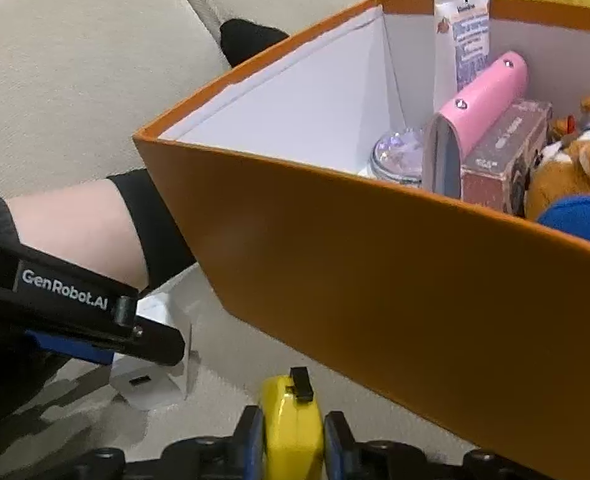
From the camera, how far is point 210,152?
0.524ft

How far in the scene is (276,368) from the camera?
226mm

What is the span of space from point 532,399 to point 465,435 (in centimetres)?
5.2

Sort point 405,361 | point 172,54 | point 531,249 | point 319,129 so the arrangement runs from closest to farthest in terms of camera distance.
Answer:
point 531,249
point 405,361
point 319,129
point 172,54

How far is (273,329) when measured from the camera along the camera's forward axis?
232mm

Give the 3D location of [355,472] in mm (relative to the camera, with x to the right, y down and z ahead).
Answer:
(13, 47, 87)

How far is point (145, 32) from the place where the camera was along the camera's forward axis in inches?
14.56

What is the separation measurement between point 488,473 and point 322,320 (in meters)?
0.12

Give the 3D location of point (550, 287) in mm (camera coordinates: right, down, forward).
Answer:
(58, 9, 94)

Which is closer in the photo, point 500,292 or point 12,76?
point 500,292

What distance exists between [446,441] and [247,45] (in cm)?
35.3

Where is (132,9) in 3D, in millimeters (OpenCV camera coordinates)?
(-143, -211, 366)

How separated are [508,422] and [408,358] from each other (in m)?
0.04

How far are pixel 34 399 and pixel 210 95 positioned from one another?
0.22 m

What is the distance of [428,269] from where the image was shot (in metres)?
0.12

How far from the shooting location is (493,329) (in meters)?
0.12

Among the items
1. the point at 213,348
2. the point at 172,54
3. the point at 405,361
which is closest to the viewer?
the point at 405,361

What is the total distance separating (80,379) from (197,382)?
93mm

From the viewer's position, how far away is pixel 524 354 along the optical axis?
0.11 meters

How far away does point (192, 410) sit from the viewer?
22.3 cm

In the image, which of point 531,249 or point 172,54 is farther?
point 172,54

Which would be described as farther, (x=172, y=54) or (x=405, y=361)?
(x=172, y=54)

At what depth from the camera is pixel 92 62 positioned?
34.7cm
